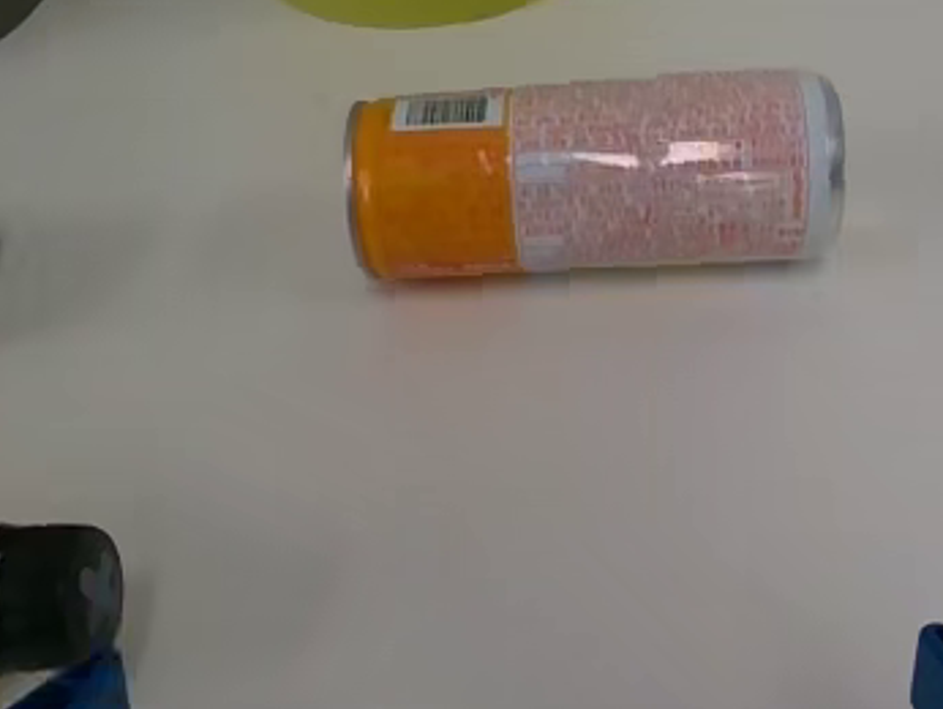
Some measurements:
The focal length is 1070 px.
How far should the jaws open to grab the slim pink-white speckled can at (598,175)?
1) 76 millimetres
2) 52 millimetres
2
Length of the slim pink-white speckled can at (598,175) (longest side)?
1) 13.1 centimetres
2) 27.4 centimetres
1
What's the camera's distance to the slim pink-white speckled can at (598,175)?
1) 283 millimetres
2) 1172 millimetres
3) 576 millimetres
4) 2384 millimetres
1
